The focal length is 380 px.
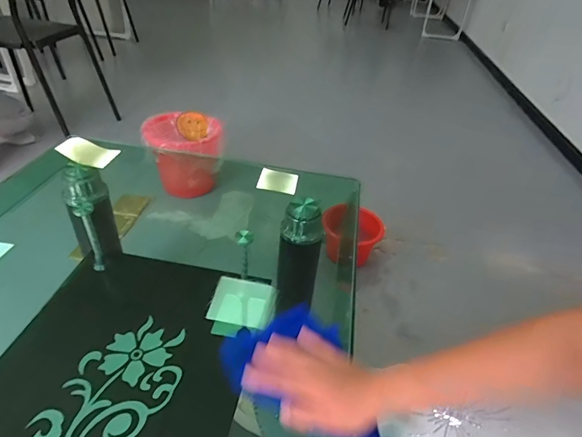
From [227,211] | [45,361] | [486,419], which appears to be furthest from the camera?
[227,211]

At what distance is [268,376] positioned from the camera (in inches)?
17.55

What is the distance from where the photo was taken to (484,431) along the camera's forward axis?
41.2 centimetres

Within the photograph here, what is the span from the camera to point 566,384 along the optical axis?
1.110 feet

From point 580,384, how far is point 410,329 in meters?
0.783

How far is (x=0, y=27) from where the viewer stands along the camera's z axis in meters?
1.693

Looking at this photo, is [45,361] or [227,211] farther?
[227,211]

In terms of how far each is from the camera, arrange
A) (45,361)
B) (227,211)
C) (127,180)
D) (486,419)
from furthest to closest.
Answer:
(127,180), (227,211), (45,361), (486,419)

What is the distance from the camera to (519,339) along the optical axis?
354 millimetres

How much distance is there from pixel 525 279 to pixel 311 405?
1199 millimetres

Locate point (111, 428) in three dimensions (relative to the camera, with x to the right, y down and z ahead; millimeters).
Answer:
(-263, 309, 552)

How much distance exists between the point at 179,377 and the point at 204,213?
884 mm

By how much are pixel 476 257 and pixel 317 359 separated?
110.0 cm

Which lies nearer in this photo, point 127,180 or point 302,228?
point 302,228

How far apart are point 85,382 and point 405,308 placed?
34.20 inches

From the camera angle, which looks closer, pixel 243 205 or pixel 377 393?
pixel 377 393

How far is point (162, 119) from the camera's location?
1.484 meters

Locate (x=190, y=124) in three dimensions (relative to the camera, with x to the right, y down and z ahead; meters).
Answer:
(-0.401, -0.376, 1.503)

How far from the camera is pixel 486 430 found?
411 millimetres

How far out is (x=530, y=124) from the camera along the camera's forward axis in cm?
199.2

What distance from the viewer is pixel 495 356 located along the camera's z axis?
366 mm

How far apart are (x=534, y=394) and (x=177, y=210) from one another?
1277 millimetres

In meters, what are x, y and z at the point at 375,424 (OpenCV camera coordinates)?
(0.091, 0.223, 0.407)
